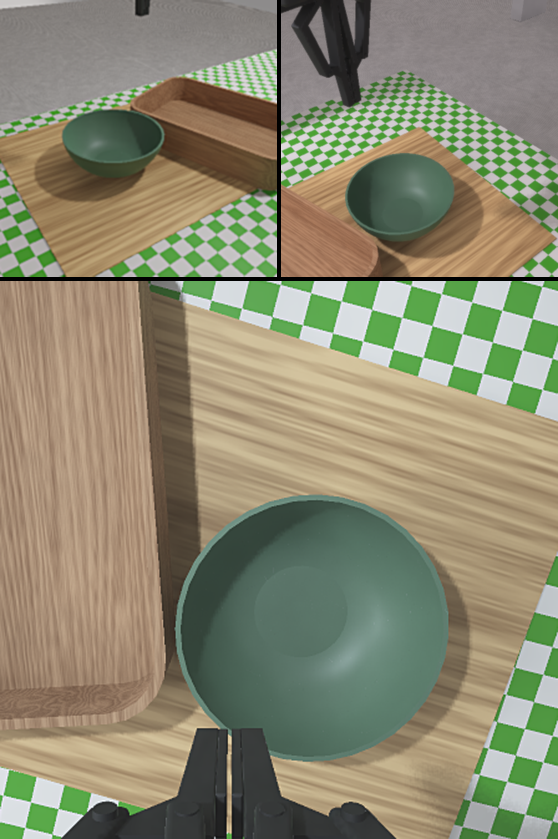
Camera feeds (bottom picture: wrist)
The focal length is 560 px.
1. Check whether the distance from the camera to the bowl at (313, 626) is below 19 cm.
no
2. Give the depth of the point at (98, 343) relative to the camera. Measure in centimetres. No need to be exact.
34 cm
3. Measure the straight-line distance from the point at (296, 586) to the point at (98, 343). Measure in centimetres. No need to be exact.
20 cm
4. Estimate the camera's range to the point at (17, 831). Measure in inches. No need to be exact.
15 in
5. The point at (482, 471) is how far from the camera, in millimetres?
374 mm
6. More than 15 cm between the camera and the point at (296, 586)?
yes
